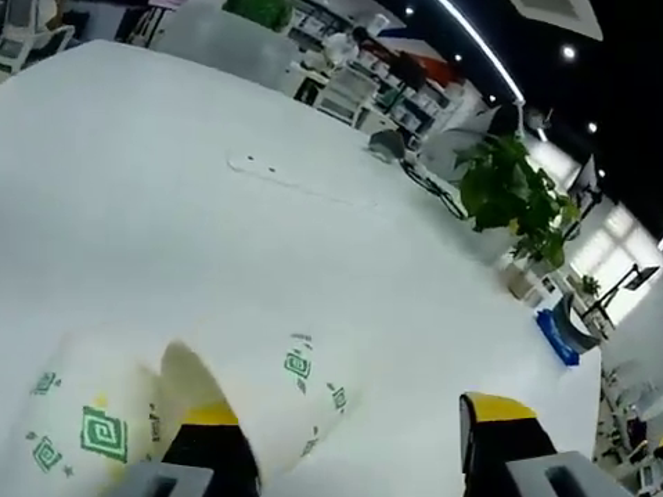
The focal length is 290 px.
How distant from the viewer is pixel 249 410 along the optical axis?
83mm

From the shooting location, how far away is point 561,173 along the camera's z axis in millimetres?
4207

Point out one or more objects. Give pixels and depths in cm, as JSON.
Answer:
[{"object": "white table", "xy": [184, 222], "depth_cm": 22.8}, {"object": "potted plant", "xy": [511, 194], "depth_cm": 55.6}]

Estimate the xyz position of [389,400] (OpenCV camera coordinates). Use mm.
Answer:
(43, 118, 202)

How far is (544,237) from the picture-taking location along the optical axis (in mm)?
575

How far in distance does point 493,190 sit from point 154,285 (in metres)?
0.68

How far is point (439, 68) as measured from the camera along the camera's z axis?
4.73 metres

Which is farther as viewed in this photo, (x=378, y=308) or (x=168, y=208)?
(x=378, y=308)

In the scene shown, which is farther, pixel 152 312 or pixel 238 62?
pixel 238 62

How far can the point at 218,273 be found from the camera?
21.0 cm

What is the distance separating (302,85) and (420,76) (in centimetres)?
183.2

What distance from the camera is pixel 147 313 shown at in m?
0.15

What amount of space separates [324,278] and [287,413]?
18.2 cm

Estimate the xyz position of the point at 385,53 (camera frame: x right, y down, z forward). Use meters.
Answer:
(0.876, -3.500, 4.327)

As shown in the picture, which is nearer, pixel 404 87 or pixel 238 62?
pixel 238 62

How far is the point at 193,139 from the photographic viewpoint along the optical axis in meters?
0.34

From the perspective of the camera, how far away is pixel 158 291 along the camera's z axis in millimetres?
168

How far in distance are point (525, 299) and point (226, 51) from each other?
112.3 cm
